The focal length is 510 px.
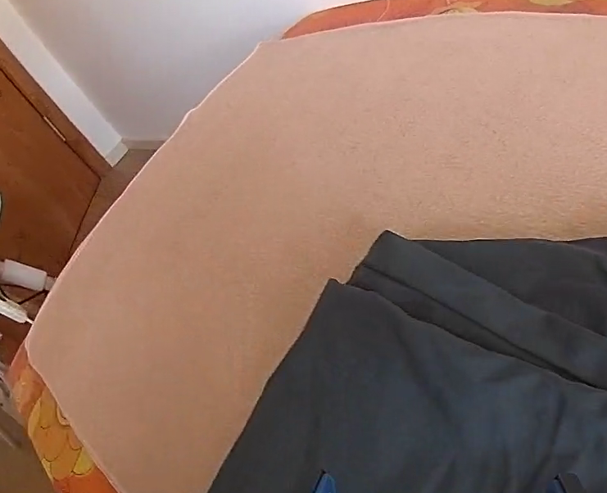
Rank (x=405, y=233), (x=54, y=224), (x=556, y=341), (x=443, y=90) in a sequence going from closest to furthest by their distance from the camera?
(x=556, y=341), (x=405, y=233), (x=443, y=90), (x=54, y=224)

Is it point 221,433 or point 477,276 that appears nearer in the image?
point 477,276

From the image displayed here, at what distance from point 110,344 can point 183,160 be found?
227mm

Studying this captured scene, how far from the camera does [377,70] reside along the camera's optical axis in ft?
1.51

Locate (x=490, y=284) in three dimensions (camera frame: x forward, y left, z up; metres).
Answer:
(0.219, -0.085, -0.016)

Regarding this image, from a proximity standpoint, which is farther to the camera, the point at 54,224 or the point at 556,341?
the point at 54,224

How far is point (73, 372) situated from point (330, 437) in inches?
12.20

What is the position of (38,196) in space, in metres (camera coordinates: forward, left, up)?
(1.467, 0.861, 0.196)

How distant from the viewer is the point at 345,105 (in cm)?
44.1

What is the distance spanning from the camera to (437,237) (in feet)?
0.94

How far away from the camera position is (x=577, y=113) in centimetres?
29.8

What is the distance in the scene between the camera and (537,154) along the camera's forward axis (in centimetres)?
29.0

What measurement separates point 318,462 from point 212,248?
0.23 m

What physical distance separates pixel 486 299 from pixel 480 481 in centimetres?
8.2

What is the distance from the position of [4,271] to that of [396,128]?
88.9 centimetres

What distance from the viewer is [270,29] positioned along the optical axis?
0.82 meters

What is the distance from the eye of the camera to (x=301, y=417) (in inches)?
9.04

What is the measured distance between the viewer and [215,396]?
11.91 inches

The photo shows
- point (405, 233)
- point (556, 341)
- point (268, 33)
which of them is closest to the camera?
point (556, 341)

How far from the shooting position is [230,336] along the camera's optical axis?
1.071 feet

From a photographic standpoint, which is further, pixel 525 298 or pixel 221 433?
pixel 221 433

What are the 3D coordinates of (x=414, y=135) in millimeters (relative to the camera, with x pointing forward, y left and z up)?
(361, -78, 83)

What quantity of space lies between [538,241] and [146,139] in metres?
1.58
